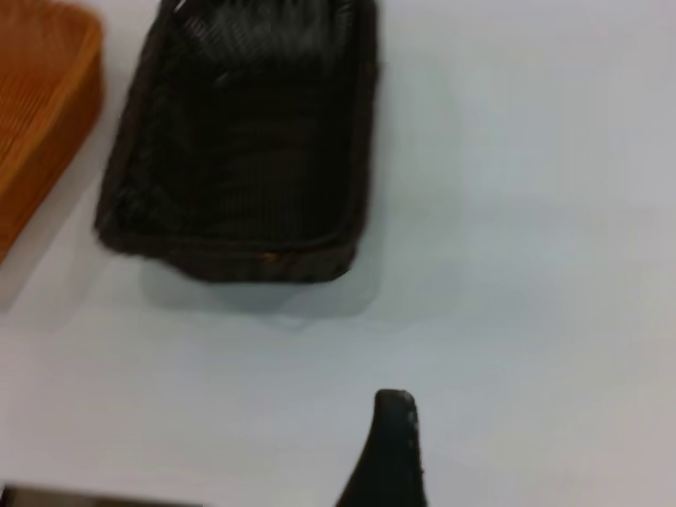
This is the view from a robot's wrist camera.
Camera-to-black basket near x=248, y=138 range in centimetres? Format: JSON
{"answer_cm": 60.1}
